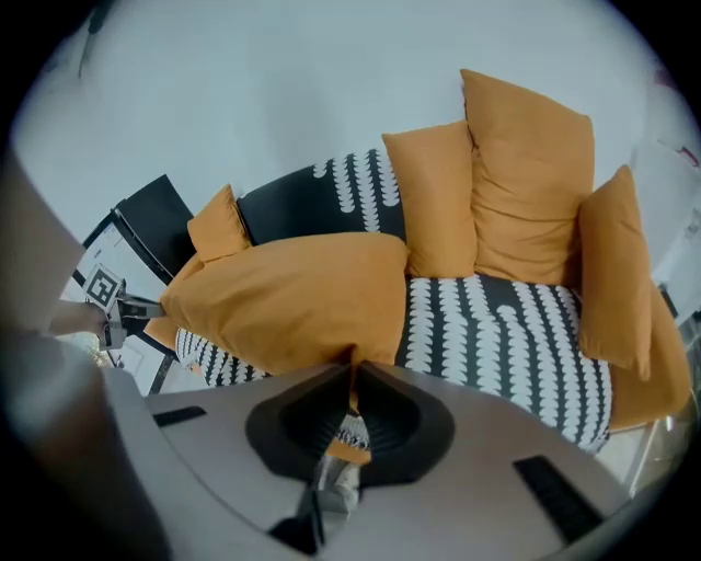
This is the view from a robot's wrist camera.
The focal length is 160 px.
From where this photo was taken, how far away is the spot at pixel (434, 220)? Use a full sentence. -> Relative to the camera, the spot at pixel (434, 220) sits at a depth of 32.9 cm.
Tell me the distance from the viewpoint to the spot at pixel (269, 226). Use a full sentence. -> The spot at pixel (269, 226) sits 59.4 cm from the camera.
Find the real distance, not the image one, between the spot at pixel (283, 156) and the spot at pixel (434, 220). Use a full sentence. -> The 3D distance between the spot at pixel (283, 156) and the spot at pixel (434, 220) comes to 53.2 cm.
Depth to the spot at pixel (427, 361), please. Use a full sentence. -> The camera is separated from the spot at pixel (427, 361) by 26.6 cm.
I'd like the distance from the camera to the spot at pixel (283, 156). Use a full sentence. -> Looking through the camera, the spot at pixel (283, 156) is about 46.4 cm away.
The spot at pixel (457, 285) is how far from the camera? Use a full sentence. -> The camera's distance to the spot at pixel (457, 285) comes out to 35.0 cm.
Distance from camera: which is greater, the spot at pixel (276, 174) or the spot at pixel (436, 261)? Use a full sentence. -> Of the pair the spot at pixel (276, 174) and the spot at pixel (436, 261), the one farther out is the spot at pixel (276, 174).
